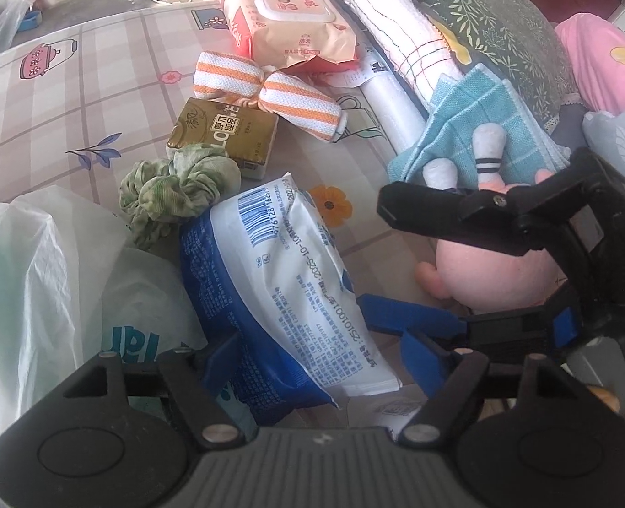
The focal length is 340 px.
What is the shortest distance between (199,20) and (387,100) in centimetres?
23.9

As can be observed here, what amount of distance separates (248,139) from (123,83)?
0.157 m

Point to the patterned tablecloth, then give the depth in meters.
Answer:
(67, 102), 0.233 meters

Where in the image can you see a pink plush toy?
[492, 271]

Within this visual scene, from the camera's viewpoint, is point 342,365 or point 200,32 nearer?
point 342,365

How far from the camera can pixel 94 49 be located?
0.263m

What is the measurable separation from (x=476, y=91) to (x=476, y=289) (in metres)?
0.139

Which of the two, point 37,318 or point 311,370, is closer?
point 37,318

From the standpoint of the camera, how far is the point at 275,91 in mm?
239

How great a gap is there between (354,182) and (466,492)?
0.248m

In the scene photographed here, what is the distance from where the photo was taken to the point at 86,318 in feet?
0.335

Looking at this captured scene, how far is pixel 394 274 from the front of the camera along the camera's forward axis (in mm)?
248

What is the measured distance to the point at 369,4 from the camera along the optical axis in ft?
0.917

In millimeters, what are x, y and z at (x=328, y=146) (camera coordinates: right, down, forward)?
(13, -90, 277)

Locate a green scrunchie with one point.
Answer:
[172, 194]

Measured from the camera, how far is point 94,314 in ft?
0.347

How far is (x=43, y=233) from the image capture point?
0.106 meters

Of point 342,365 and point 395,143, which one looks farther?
point 395,143

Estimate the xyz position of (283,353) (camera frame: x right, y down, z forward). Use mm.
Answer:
(-12, 41, 135)

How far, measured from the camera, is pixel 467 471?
4.6 centimetres
